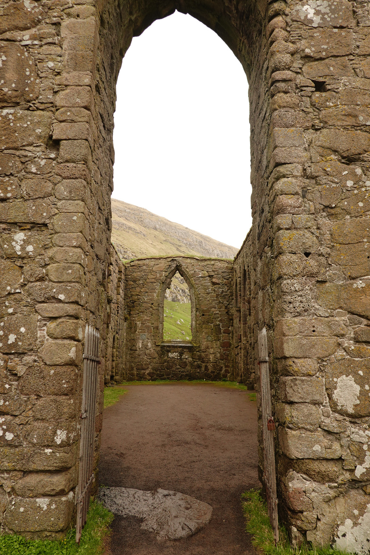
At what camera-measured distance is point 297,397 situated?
3.22 m

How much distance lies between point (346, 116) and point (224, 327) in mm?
15100

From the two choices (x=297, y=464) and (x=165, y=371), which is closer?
(x=297, y=464)

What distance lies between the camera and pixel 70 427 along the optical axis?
326cm

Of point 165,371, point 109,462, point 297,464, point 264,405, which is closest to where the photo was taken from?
point 297,464

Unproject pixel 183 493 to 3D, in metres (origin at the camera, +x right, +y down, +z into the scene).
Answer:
(-0.02, 2.70, 4.64)

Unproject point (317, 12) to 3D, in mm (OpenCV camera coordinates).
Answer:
(1396, -2796, 3795)

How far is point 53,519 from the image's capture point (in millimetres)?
3094

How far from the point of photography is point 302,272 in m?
3.44

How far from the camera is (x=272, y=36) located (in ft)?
12.5

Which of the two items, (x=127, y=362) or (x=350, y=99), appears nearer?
(x=350, y=99)

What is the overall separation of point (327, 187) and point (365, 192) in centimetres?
36

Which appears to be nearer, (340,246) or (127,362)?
(340,246)

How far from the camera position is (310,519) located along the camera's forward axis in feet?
10.1

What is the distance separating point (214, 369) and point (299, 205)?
49.8ft

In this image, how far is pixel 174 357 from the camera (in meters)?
18.0

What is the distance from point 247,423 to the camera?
827cm

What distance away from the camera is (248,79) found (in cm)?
535

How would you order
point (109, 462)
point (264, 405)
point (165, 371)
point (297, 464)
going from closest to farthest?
point (297, 464) < point (264, 405) < point (109, 462) < point (165, 371)

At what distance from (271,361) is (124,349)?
14.8 metres

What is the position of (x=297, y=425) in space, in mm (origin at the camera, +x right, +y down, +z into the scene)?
(977, 1276, 3194)

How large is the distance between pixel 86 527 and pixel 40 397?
1.47 metres

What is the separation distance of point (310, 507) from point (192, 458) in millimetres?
3186
